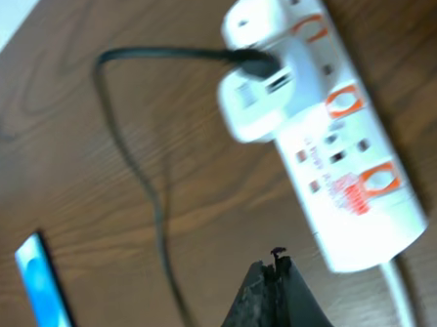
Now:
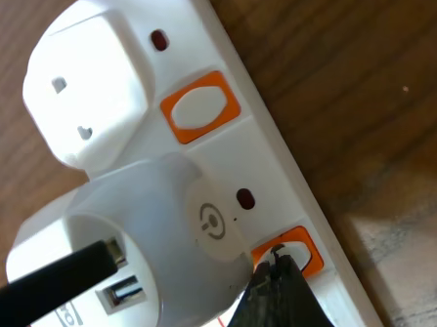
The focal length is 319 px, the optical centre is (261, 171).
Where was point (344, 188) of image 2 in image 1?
[376, 78]
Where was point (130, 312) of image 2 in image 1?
[281, 90]
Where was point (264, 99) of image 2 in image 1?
[339, 35]
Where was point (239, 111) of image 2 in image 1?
[328, 32]
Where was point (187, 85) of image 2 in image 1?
[305, 20]
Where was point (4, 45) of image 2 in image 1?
[199, 19]
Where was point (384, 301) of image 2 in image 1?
[395, 139]
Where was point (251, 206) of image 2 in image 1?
[330, 73]
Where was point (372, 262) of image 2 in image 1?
[390, 117]
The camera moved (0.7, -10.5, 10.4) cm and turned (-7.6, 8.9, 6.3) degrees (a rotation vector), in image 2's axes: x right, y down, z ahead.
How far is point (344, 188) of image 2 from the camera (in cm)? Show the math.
In image 1: (376, 78)
Lens distortion: small
Without the rotation = (376, 78) rotated by (7.6, -8.9, -6.3) degrees = (314, 25)
Parallax in y = 25 - 188 = -163 px
Pixels from centre = 25 - 171 = -146 px
Depth = (focal length × move down - pixels from centre × move ahead) / parallax = (319 × (-10.5) - (-146) × 10.4) / (-163) = (-3349.5 - (-1518.4)) / (-163) = -1831.1 / (-163) = 11.2 cm
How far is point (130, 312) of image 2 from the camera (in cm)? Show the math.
In image 1: (281, 90)
Lens distortion: small
Without the rotation = (281, 90) rotated by (7.6, -8.9, -6.3) degrees = (219, 44)
Parallax in y = 44 - 312 = -268 px
Pixels from centre = 44 - 171 = -127 px
Depth = (focal length × move down - pixels from centre × move ahead) / parallax = (319 × (-10.5) - (-127) × 10.4) / (-268) = (-3349.5 - (-1320.8)) / (-268) = -2028.7 / (-268) = 7.6 cm
